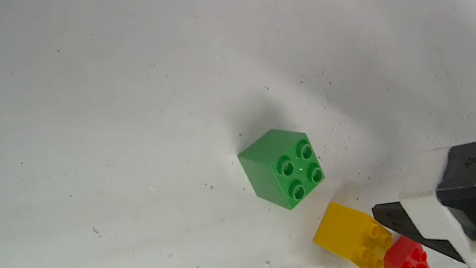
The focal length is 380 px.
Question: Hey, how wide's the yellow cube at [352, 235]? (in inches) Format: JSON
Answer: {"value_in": 1.2}

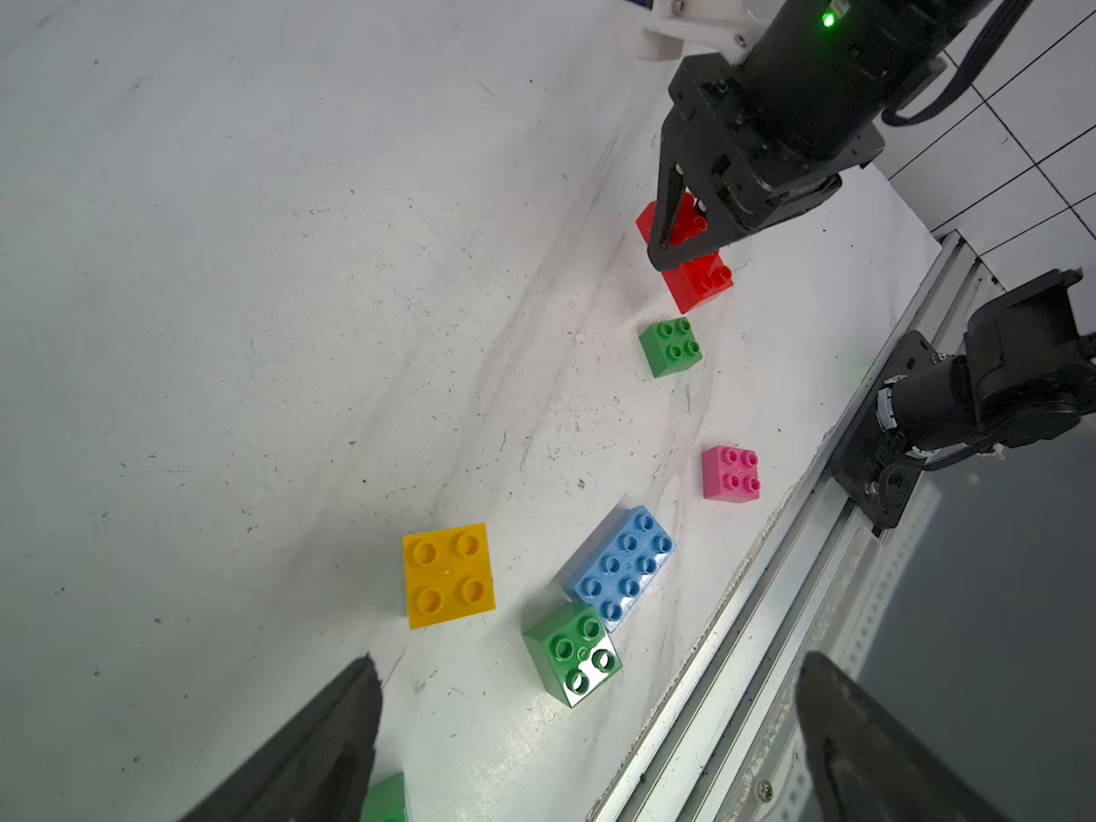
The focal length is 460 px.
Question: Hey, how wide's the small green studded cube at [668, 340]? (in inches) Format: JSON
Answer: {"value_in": 1.4}

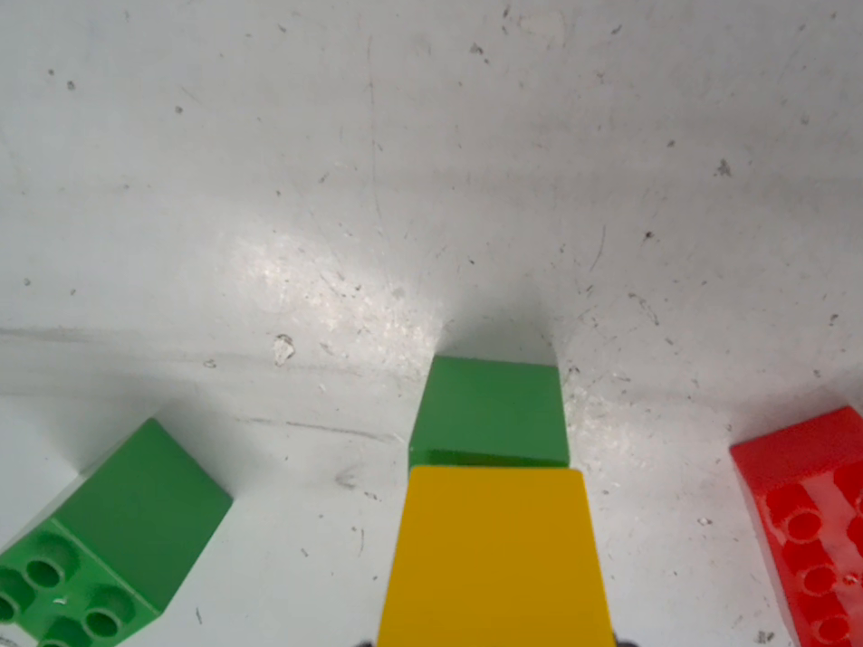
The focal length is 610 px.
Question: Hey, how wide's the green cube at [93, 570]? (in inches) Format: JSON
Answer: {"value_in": 1.2}

